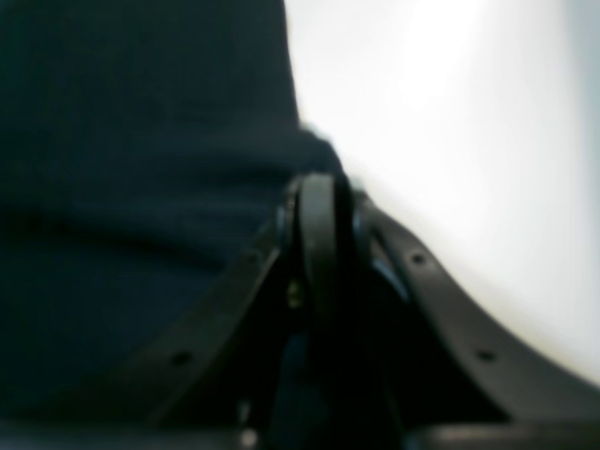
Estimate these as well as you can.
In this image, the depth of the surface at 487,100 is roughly 0.178 meters.
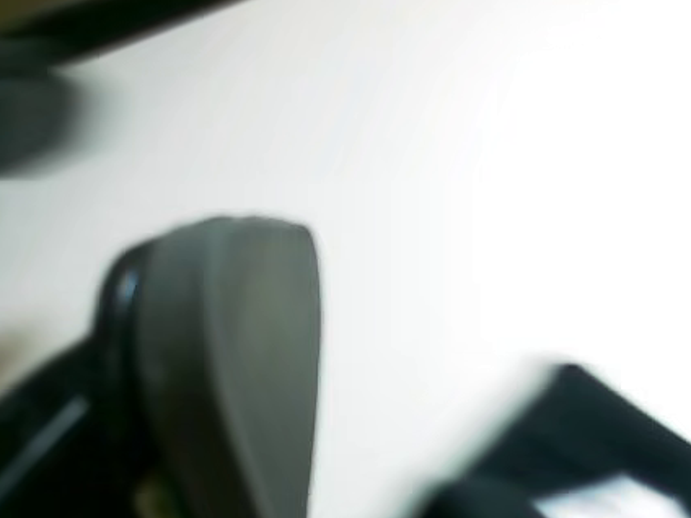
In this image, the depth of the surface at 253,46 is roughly 0.472 meters.
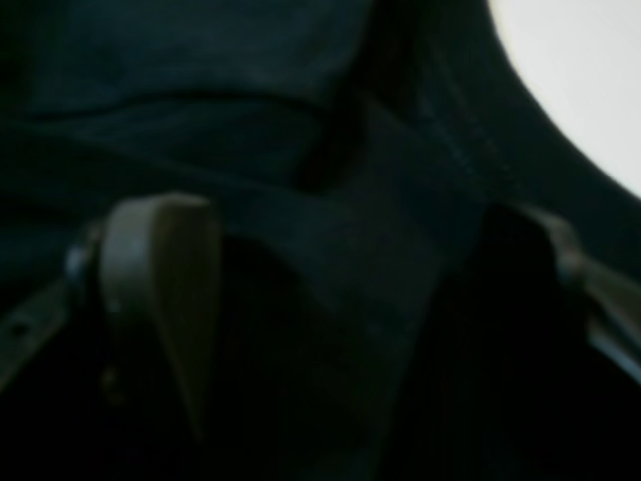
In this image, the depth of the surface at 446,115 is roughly 0.126 meters.
